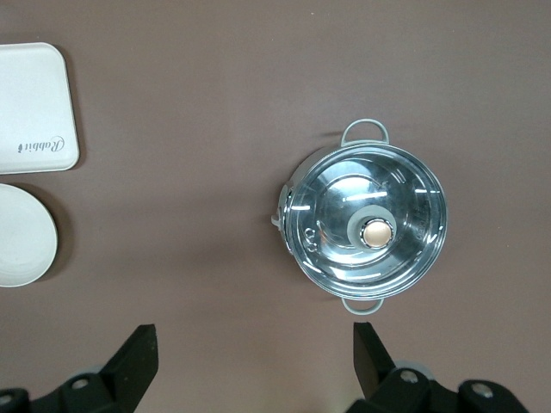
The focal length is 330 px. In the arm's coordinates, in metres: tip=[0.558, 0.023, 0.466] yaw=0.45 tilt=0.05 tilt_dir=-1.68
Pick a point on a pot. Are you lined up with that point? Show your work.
Pot: pixel (366, 225)
Where the gripper would land: (275, 201)
Error right in the image ≈ 0.126 m
Error up in the image ≈ -0.010 m
Image right, in the arm's axes = (cos(yaw), sin(yaw)) = (cos(0.45), sin(0.45)) = (0.900, 0.435)
Image up, in the arm's axes = (-sin(yaw), cos(yaw)) = (-0.435, 0.900)
Move = error right * image right + error up * image up = 0.126 * (0.900, 0.435) + (-0.010) * (-0.435, 0.900) = (0.118, 0.046) m
Target = tip + move = (0.558, 0.023) + (0.118, 0.046) = (0.676, 0.069) m
Length of the move = sqrt(0.118^2 + 0.046^2) = 0.127 m
Lined up (within 0.02 m)? 0.127 >= 0.02, so no
